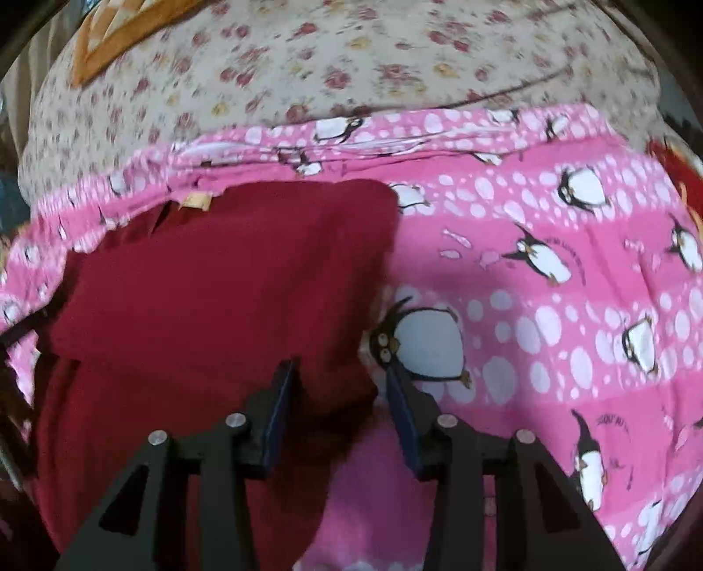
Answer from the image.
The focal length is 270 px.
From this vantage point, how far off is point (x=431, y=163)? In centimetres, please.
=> about 22 centimetres
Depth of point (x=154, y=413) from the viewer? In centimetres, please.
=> about 11 centimetres
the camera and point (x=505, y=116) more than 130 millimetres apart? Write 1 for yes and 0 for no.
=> 1
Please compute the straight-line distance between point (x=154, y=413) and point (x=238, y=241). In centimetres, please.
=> about 11 centimetres
